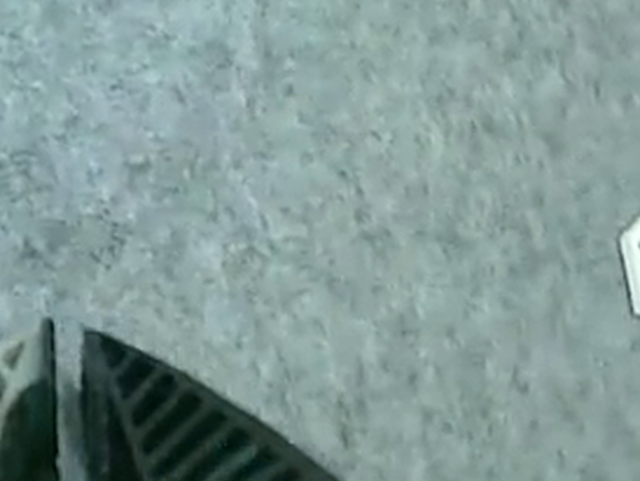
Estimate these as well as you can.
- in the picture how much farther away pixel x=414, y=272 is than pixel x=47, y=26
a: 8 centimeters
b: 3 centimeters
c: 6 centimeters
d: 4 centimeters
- c
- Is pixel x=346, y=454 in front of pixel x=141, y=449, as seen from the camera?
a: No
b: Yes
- a
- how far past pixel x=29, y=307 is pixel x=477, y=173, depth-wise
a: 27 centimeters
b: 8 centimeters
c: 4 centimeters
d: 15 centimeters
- b
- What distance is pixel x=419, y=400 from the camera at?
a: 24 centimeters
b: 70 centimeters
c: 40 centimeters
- a
